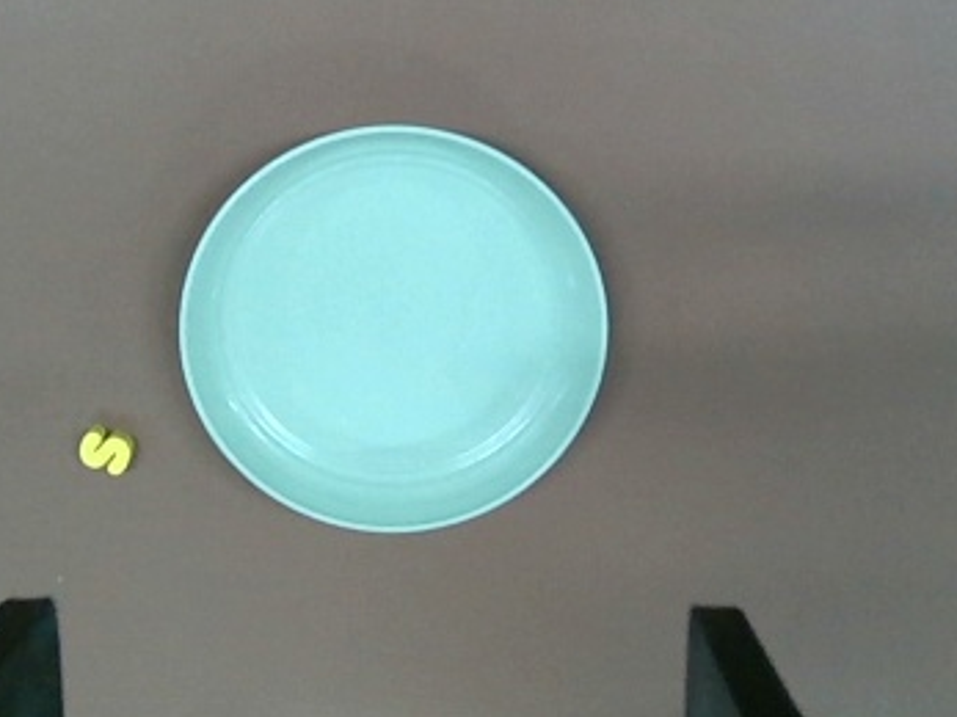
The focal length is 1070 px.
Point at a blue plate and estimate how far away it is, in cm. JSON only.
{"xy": [395, 299], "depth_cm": 51.3}
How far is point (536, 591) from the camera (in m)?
0.555
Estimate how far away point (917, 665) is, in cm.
57.4
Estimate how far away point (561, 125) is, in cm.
50.0
